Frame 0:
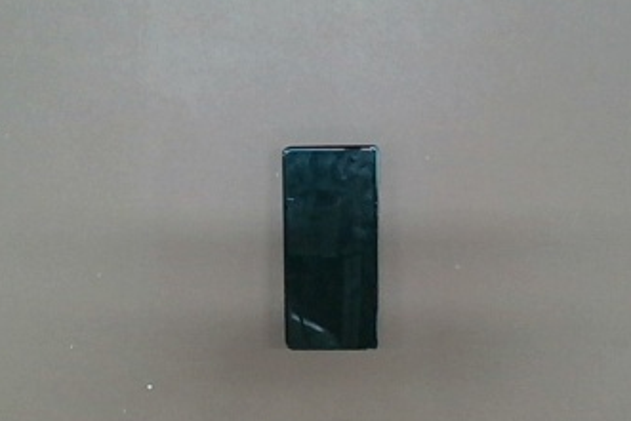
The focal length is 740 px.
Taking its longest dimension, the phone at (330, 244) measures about 15.5 centimetres.
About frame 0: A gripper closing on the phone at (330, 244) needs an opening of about 7.1 centimetres.
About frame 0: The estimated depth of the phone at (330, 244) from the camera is 56.1 centimetres.
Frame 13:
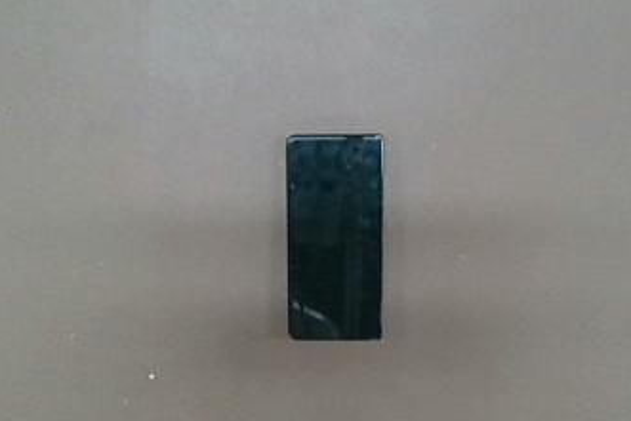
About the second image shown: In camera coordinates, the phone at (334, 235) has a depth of 55.4 centimetres.
